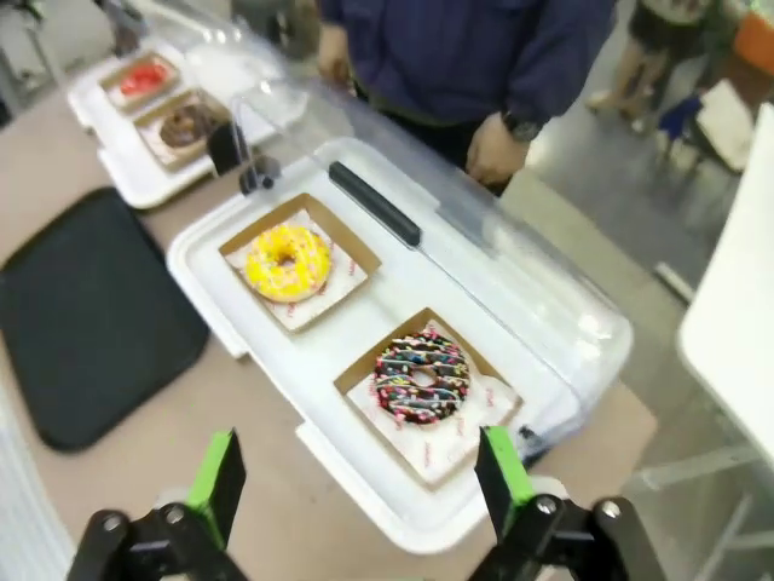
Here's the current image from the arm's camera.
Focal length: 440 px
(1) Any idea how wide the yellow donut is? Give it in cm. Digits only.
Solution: 9.2
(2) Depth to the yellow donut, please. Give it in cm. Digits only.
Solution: 48.2
